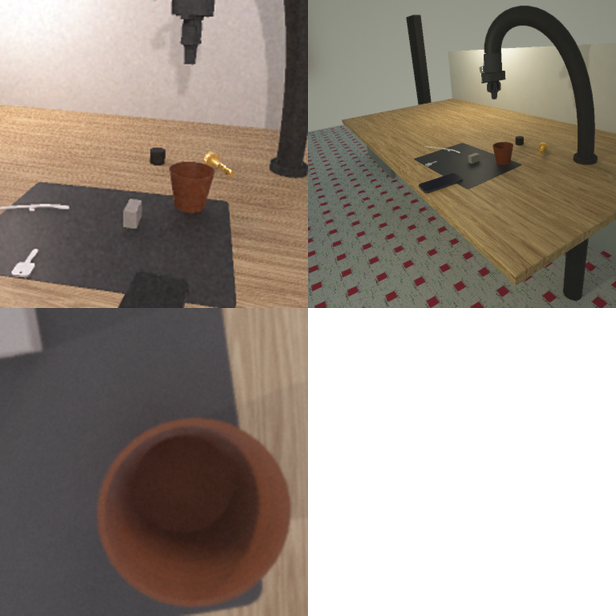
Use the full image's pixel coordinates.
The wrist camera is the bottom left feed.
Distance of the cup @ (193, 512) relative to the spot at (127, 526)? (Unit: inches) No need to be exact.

2

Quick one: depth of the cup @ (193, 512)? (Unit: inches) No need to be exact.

15

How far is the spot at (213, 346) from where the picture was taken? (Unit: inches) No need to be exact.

14

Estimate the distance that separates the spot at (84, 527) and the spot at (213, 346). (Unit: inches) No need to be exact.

5

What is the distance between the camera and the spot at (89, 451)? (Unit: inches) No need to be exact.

15

